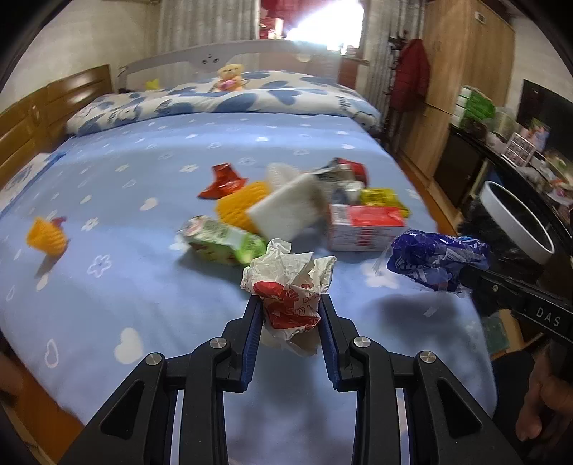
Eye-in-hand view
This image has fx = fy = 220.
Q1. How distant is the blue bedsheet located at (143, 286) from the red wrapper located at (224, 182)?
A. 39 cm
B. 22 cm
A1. B. 22 cm

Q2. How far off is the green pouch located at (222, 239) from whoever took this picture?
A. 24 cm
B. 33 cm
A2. A. 24 cm

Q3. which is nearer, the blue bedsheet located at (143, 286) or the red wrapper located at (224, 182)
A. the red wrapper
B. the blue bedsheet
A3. B. the blue bedsheet

